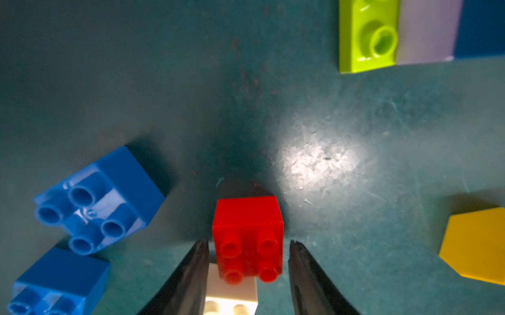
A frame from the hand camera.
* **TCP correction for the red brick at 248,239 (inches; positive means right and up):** (0, 1)
